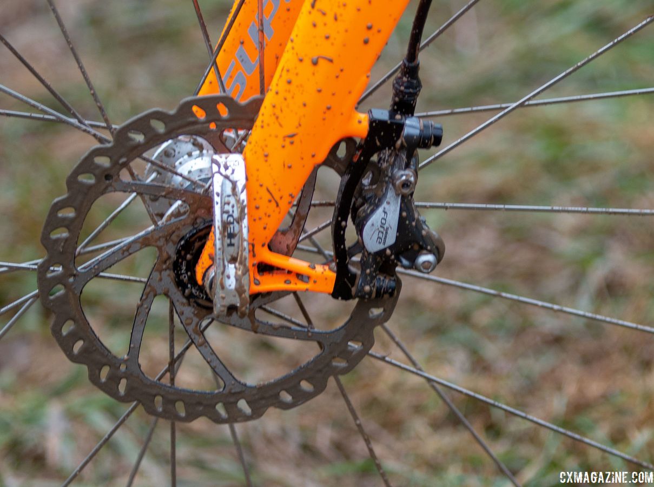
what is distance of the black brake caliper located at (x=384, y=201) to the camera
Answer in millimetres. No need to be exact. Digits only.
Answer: 481
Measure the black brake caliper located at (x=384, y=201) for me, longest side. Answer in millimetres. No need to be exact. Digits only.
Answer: 102
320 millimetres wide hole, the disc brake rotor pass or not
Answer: Yes
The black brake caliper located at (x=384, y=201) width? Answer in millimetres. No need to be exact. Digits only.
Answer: 47
